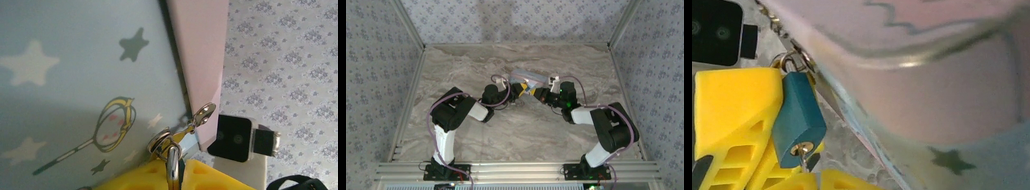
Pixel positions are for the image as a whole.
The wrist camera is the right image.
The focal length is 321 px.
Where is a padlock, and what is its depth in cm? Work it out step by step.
Pixel: (796, 117)
Edges: (798, 165), (801, 72)
Size in pixels = sqrt((801 - 798)**2 + (165 - 72)**2) = 93 px
True size ~ 3.3 cm
Distance from the camera = focal length * true size / size in pixels = 321 * 3.3 / 93 = 11.4 cm
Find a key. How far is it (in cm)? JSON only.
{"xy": [803, 160], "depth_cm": 11.2}
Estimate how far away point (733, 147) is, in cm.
11.7
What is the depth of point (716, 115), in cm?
11.4
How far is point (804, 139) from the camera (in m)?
0.10
